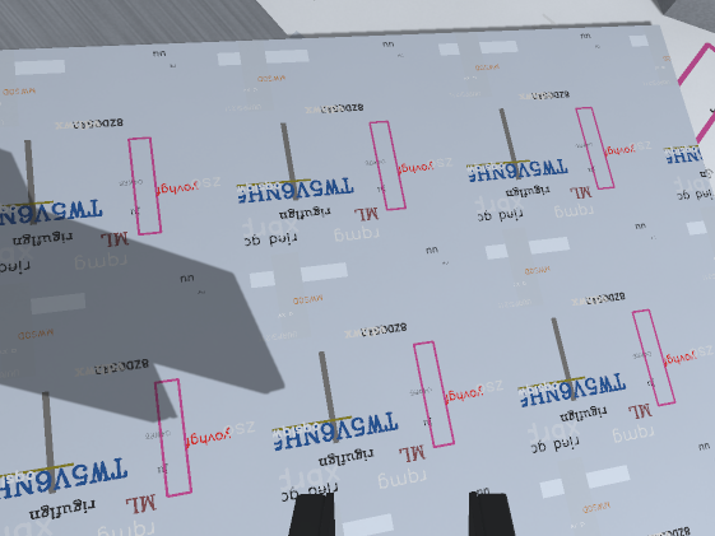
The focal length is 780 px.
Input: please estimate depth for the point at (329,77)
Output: approx. 22.8 cm
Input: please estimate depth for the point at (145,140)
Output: approx. 21.3 cm
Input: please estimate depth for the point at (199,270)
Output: approx. 20.4 cm
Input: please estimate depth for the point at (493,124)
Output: approx. 23.3 cm
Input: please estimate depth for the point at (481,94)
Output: approx. 23.5 cm
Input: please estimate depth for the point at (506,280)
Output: approx. 21.7 cm
